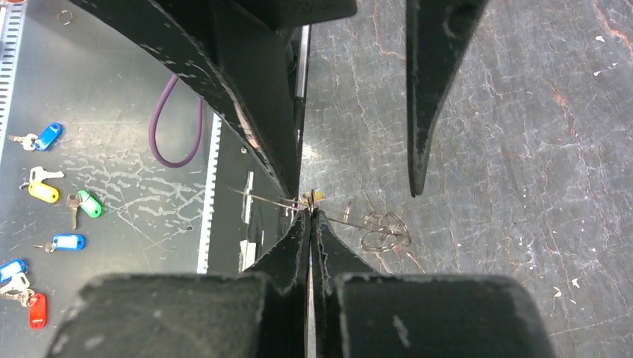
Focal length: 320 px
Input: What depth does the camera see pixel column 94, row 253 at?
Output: 460 mm
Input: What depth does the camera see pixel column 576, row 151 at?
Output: 404 mm
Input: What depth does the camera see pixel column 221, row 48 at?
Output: 101 mm
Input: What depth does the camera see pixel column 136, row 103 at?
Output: 477 mm
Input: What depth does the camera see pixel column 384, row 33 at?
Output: 449 mm
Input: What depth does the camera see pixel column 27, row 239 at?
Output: 474 mm
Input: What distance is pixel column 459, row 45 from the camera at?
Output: 87 mm
